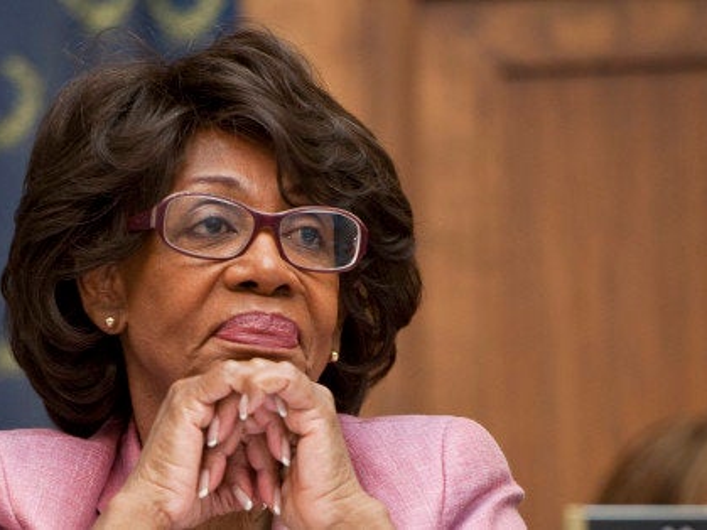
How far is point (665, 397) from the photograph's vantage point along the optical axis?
7.12m

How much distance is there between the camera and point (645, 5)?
712cm

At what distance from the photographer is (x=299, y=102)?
449 centimetres

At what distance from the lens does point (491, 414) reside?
718cm

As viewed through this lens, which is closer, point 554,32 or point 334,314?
point 334,314

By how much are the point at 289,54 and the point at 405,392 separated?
2421 millimetres

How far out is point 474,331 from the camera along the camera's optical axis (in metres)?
7.18

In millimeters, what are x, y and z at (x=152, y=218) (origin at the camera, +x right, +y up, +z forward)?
(-222, 51, 4277)

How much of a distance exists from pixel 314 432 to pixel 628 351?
302 centimetres

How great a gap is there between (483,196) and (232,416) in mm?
3112

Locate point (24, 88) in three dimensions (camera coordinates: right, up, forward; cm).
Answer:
(-60, 32, 702)

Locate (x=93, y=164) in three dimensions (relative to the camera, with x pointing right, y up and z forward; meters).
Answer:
(-0.29, 0.11, 4.40)

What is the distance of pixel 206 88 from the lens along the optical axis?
4.45 meters

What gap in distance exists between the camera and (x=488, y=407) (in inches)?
283

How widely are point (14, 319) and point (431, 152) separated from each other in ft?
8.69

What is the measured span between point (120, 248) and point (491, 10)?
9.84ft

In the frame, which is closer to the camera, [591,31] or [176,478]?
[176,478]

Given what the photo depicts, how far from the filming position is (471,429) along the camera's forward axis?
14.8ft

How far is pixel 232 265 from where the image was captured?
422 centimetres

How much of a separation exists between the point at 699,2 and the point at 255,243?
3.01 m

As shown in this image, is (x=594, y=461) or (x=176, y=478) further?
(x=594, y=461)
